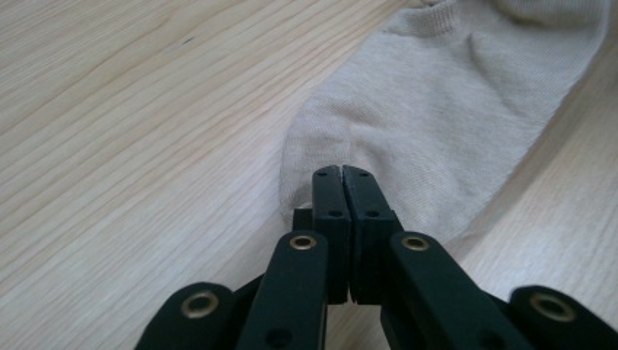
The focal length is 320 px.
1. Guess how far pixel x=127, y=70 is from the lens. In centimetres, please. Number only.
14.6
2. Say the depth of pixel x=187, y=212. In centimetres, please. Number only.
11.5
3. Report the point-to-point distance between pixel x=405, y=190 and pixel x=480, y=37. In centimetres, please. Number only.
9.1
4. Is pixel x=110, y=296 nearer the camera than pixel x=455, y=306, or is it the reverse?
pixel x=455, y=306
5. what is distance of pixel x=405, y=190 to the camera
In centimetres, please. Number only.
10.1
